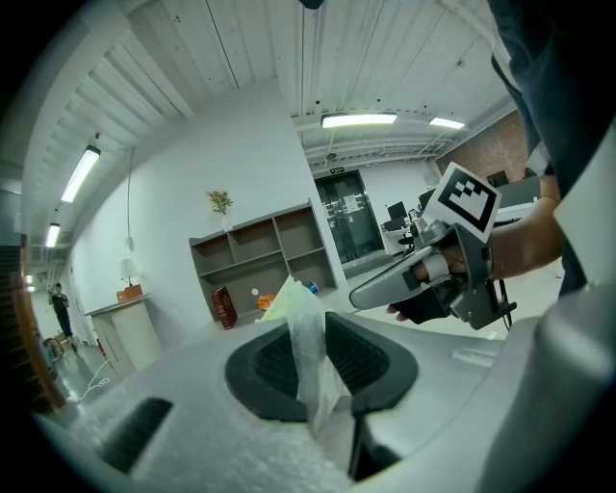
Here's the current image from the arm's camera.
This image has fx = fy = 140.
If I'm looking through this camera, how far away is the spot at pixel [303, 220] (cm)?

It's about 99.9 centimeters away.

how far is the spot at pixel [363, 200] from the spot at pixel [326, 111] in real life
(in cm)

Around 248.6 centimeters, point to point.

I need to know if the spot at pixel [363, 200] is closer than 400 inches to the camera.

yep

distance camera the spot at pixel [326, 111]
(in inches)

Close to 68.4 inches.

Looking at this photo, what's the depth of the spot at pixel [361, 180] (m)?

Depth: 3.687 meters.

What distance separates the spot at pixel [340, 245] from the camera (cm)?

It's roughly 372.4 centimeters from the lens.

